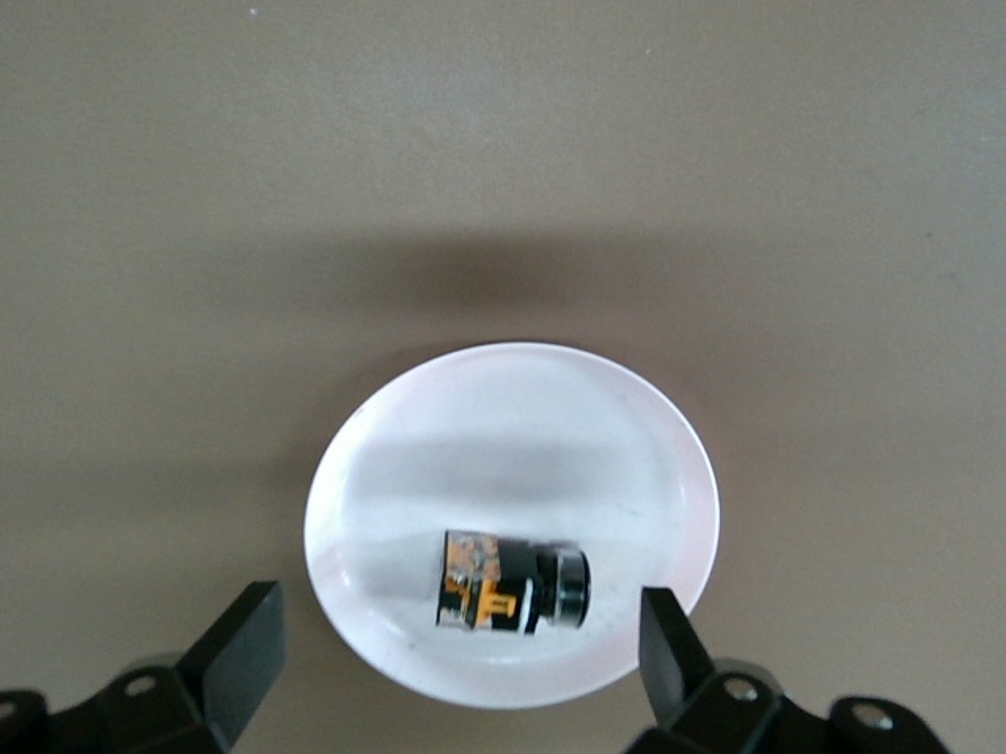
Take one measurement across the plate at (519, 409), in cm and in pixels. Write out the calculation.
Actual span ≈ 18.4 cm
Edges: (375, 666), (645, 381)
Span in the image = √((645 - 375)² + (666 - 381)²) = 393 px
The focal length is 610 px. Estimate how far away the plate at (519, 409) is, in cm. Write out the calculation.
Distance = focal length · actual span / span in the image = 610 · 18.4 / 393 = 28.6 cm
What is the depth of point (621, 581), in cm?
30.2
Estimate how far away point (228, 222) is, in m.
0.24
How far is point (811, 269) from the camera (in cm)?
26.4
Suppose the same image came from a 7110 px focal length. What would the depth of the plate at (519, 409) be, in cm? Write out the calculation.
Distance = focal length · actual span / span in the image = 7110 · 18.4 / 393 = 332.9 cm
